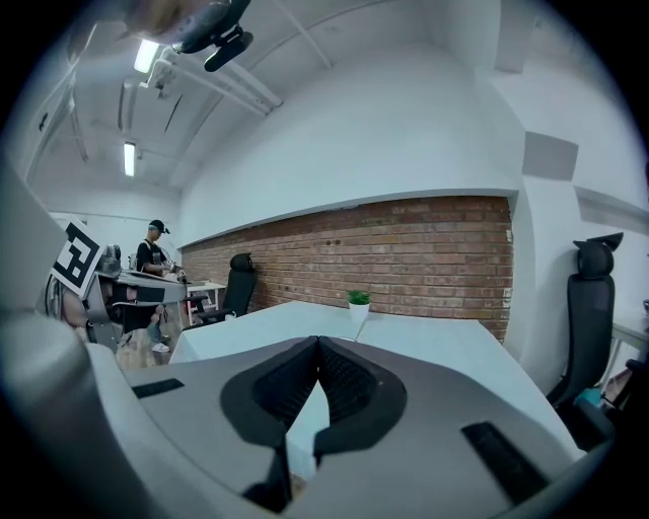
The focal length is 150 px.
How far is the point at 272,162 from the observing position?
117.8cm

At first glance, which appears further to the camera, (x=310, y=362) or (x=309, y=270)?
(x=309, y=270)

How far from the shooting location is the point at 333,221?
103.4 centimetres

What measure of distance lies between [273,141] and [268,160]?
21.6 cm

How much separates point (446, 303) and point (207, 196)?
9.742 ft

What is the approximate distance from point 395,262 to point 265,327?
2.532 feet

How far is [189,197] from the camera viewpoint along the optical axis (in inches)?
99.57

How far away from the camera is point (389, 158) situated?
0.715 m

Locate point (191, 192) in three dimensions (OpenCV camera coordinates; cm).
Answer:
(-278.0, -144.5, 246.7)

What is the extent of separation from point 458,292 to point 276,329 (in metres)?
0.946

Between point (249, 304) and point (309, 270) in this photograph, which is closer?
point (309, 270)

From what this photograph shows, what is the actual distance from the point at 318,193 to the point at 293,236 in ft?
1.372

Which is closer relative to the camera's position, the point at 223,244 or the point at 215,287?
the point at 215,287

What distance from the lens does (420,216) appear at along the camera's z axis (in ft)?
2.517

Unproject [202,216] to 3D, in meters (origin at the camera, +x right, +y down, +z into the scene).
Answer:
(-1.869, -0.686, 1.957)

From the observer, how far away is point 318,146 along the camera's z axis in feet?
3.093

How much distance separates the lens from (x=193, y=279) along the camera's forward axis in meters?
2.464

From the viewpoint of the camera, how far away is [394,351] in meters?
0.464

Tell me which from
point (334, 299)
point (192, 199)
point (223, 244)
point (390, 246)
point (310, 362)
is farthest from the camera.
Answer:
point (192, 199)

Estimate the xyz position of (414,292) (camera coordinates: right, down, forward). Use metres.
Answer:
(0.507, 0.177, 0.779)

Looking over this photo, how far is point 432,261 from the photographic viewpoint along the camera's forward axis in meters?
0.736

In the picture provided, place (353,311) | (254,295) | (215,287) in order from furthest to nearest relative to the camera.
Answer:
(215,287) → (254,295) → (353,311)

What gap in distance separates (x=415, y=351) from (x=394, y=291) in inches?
16.53
